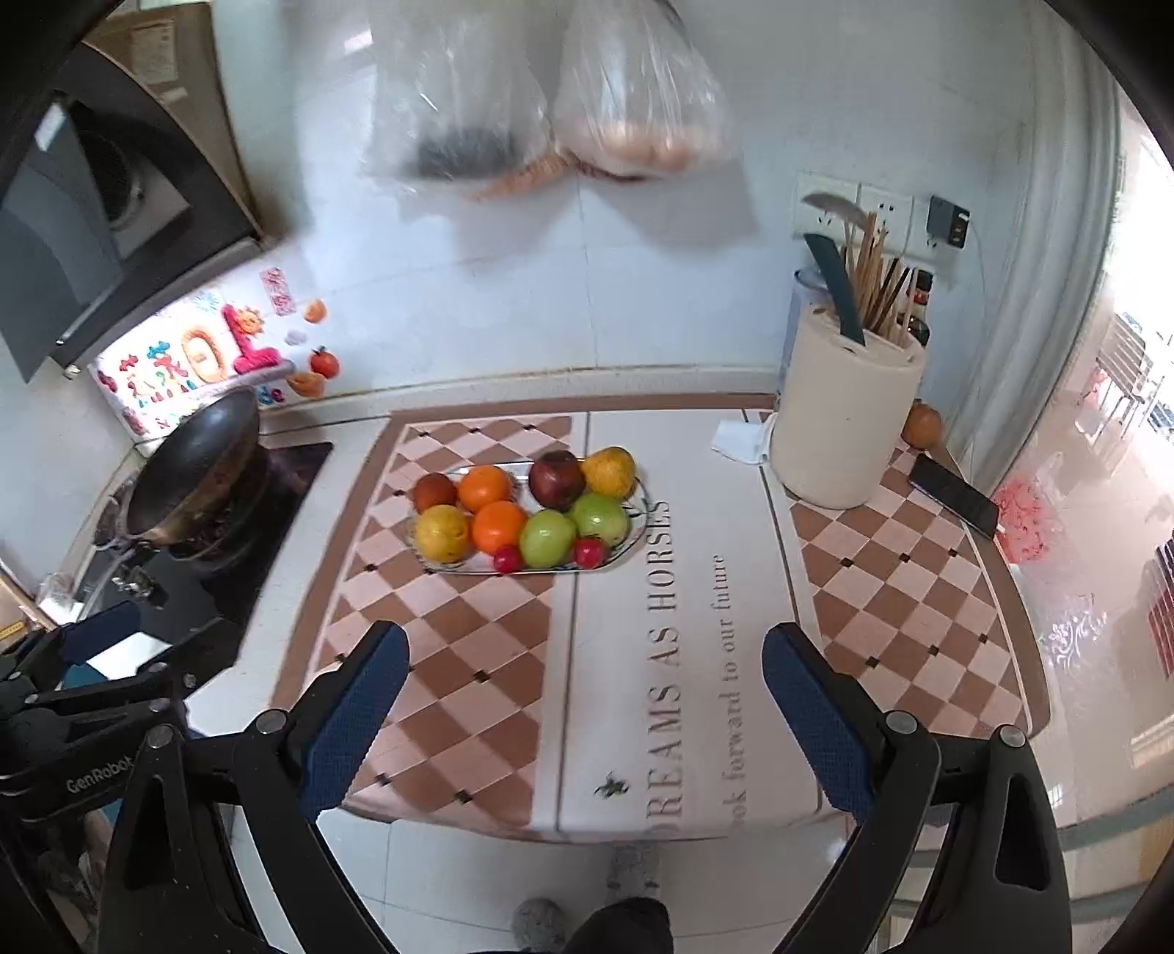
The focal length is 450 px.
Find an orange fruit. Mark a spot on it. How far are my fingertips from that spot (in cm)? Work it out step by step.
Where the fingertips would meet: at (587, 622), depth ≈ 12.9 cm
Orange fruit: at (499, 521), depth ≈ 45.6 cm
Forward = object depth - fingertip depth = 45.6 - 12.9 = 32.7 cm
Right of the fingertips ≈ -8.7 cm
Down from the fingertips ≈ -1.3 cm
Straight-line distance = √(forward² + right² + down²) = √(32.7² + (-8.7)² + (-1.3)²) = 33.9 cm
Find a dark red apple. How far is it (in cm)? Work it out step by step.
Location: (556, 475)
Opposite edges: (536, 500), (577, 460)
Size in the image = √((577 - 536)² + (500 - 460)²) = 57 px
Actual size ≈ 6.2 cm
Distance = focal length · actual size / size in the image = 450 · 6.2 / 57 = 48.9 cm
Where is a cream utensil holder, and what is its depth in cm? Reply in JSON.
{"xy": [845, 402], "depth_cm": 38.9}
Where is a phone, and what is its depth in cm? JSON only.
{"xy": [931, 478], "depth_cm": 48.9}
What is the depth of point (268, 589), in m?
0.49
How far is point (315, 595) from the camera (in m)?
0.48
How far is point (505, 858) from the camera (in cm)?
83.2
